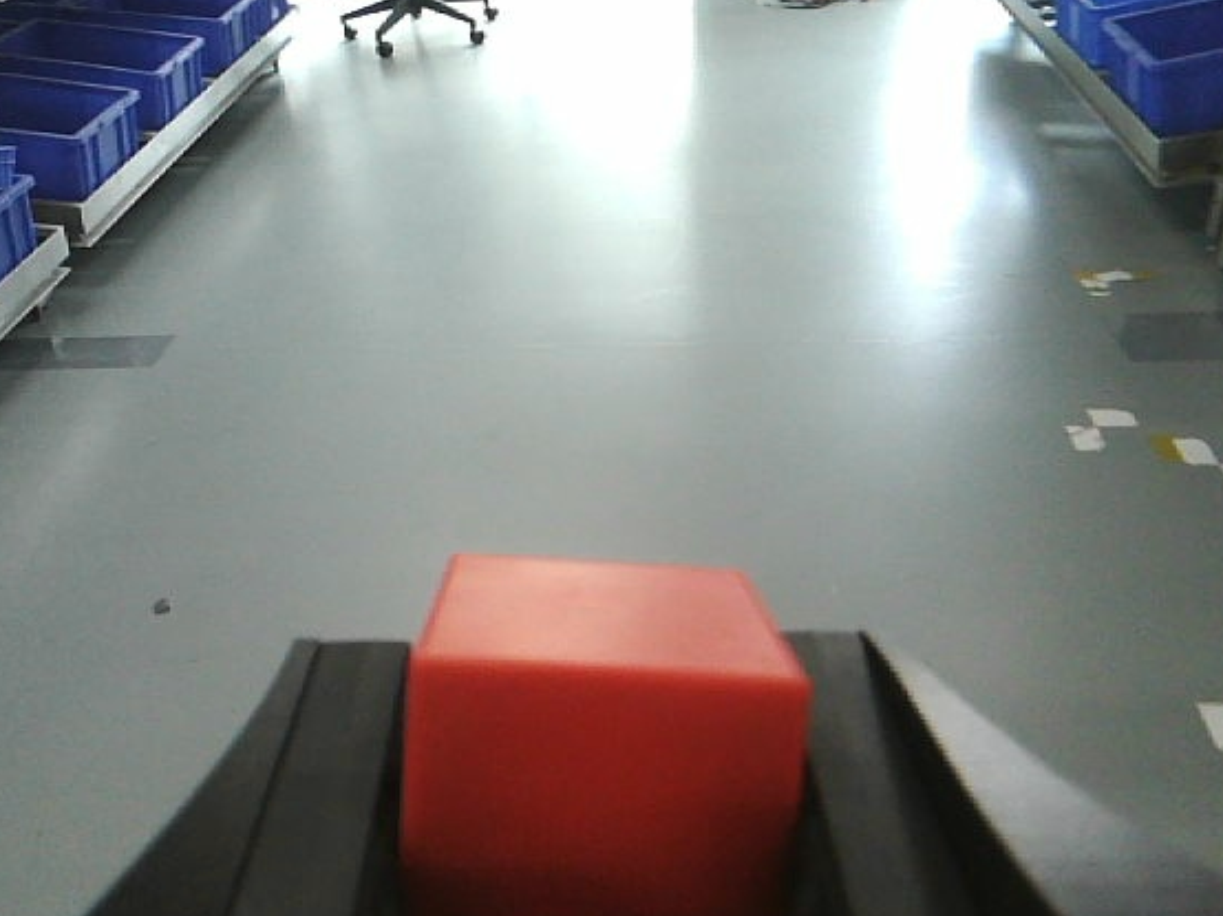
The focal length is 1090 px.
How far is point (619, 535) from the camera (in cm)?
168.0
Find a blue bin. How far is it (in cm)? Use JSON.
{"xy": [155, 62], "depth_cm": 300.7}
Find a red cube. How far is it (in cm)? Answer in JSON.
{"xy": [608, 722], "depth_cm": 8.9}
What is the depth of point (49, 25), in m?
3.00
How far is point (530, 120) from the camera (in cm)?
336.5
